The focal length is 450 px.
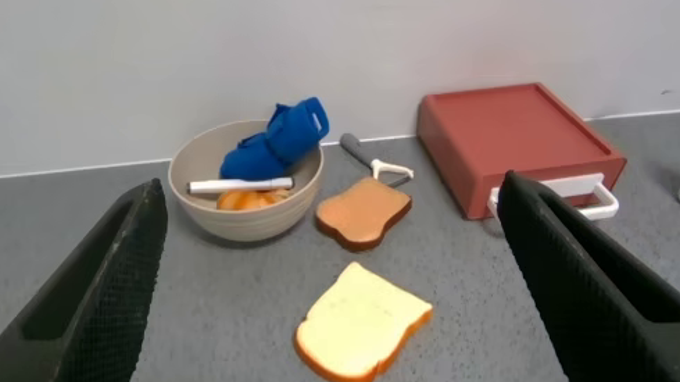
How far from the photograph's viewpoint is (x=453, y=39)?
21.10 inches

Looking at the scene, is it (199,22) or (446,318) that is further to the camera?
(199,22)

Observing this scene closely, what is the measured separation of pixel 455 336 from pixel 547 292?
31.9cm

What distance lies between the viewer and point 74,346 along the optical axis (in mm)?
67

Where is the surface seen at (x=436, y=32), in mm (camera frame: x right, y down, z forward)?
(107, -179, 527)

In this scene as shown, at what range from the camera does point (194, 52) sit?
0.49m

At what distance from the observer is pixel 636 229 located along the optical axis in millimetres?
473

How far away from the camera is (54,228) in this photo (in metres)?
0.48

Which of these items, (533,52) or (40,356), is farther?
(533,52)

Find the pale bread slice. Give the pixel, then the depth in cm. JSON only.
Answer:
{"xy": [362, 325], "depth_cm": 38.5}

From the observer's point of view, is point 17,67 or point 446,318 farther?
point 17,67

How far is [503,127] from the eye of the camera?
52.0cm

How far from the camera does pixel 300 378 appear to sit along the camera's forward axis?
0.36 m

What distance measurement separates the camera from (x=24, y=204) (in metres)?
0.51

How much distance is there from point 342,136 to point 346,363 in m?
0.31

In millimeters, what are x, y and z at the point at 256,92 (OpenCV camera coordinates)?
(-102, -118, 537)

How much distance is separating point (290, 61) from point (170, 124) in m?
0.17

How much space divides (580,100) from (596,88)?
22 mm
